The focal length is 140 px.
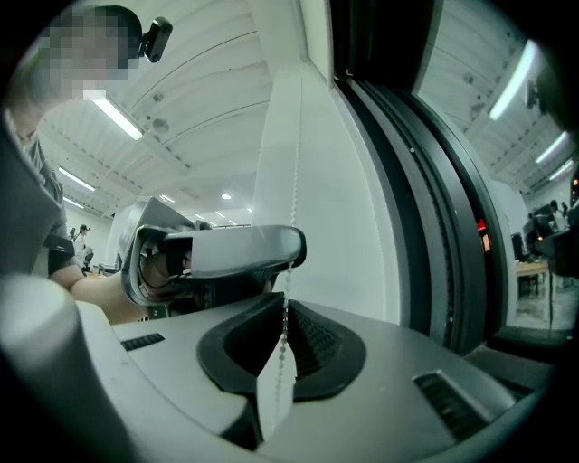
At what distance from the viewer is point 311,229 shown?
0.731 feet

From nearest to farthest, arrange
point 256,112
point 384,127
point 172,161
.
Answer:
point 384,127, point 256,112, point 172,161

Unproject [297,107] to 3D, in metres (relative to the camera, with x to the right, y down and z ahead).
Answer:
(0.032, -0.380, 0.334)

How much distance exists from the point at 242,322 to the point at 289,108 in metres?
0.51

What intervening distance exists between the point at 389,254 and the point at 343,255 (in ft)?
0.25

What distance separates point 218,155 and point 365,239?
2136mm

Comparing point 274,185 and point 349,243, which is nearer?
point 349,243

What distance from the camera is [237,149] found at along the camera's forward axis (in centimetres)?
161.0

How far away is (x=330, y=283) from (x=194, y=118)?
1955 mm

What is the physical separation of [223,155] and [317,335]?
7.152 feet

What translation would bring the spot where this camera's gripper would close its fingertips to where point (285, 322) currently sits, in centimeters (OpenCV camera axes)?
(0.6, 2.0, -0.9)

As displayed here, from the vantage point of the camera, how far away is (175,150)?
1475 millimetres

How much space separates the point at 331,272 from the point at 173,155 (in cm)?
254.4

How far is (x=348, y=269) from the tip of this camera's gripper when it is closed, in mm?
133

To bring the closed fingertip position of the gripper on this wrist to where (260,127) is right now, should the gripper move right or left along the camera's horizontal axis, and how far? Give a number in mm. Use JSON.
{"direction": "left", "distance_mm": 295}

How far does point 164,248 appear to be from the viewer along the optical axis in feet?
0.28

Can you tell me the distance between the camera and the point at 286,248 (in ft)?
0.26

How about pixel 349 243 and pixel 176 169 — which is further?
pixel 176 169

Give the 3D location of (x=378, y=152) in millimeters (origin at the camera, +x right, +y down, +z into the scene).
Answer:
(174, -149, 210)

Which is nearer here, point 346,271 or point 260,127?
point 346,271

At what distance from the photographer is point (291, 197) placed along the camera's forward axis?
24.6 cm

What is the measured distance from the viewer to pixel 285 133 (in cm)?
30.3

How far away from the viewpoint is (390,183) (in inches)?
7.47

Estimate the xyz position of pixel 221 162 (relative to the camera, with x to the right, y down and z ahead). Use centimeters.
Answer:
(-96.1, -100.6, 176.9)

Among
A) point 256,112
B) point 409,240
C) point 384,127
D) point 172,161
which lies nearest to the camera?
point 409,240

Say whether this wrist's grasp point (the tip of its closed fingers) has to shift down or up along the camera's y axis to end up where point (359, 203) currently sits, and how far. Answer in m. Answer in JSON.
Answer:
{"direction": "up", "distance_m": 0.101}

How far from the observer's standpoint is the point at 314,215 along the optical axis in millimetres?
228
